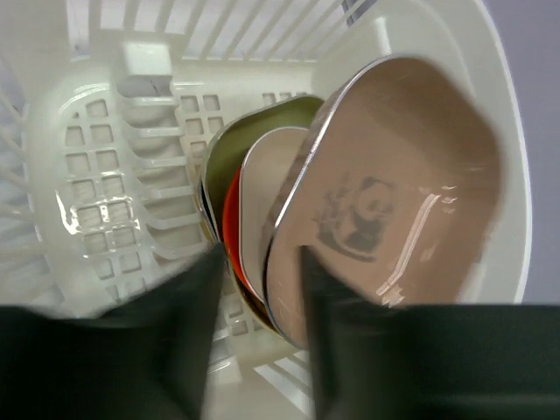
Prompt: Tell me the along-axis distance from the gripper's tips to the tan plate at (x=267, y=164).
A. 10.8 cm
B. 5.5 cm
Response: A

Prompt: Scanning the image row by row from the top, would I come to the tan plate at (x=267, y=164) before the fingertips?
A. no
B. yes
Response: B

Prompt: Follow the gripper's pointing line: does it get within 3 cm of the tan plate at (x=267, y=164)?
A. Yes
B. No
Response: B

